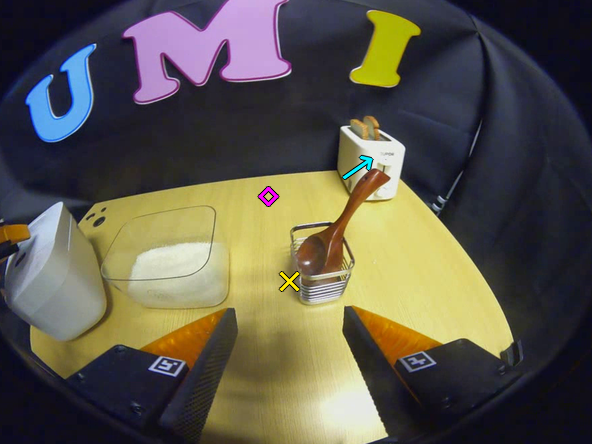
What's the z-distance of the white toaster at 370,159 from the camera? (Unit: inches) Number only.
17.9

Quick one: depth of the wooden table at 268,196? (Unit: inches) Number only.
22.3

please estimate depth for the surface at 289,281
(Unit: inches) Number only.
14.0

